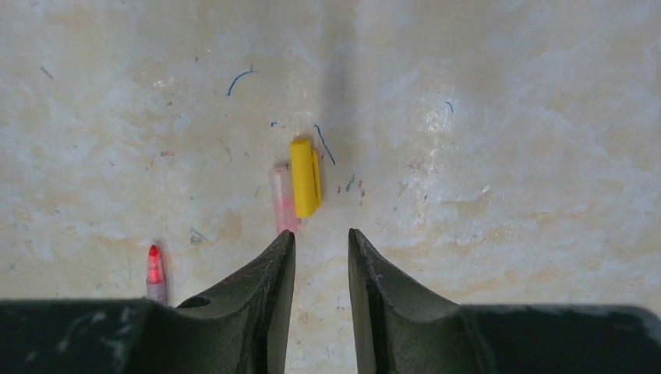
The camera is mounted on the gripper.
### Looking at this wrist camera image, in which direction, left or right, would the pink cap at (284, 199) have to be shifted to sit in line with the gripper?
right

### The spot occupied by the pink cap at (284, 199) is where the yellow cap at (305, 177) needs to end up; what move in the camera's left/right, up/down and forward/back directions gets it there? Measure in m.
left by 0.012 meters, down by 0.012 meters and forward by 0.008 meters

